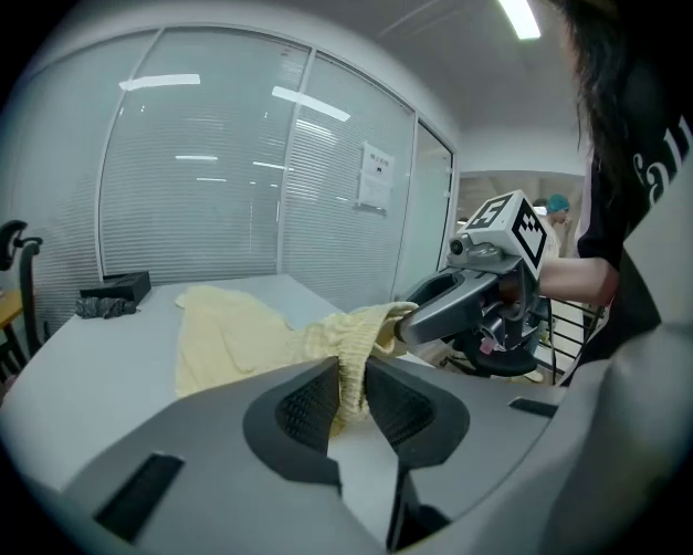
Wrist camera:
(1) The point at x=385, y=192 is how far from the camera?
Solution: ~1.23 metres
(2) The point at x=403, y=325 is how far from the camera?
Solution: ~0.13 metres
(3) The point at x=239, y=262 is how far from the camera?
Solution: ~0.83 metres
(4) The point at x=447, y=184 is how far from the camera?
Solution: ~1.79 metres
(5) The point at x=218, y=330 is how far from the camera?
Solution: ~0.35 metres
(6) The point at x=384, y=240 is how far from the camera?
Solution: ~1.37 metres
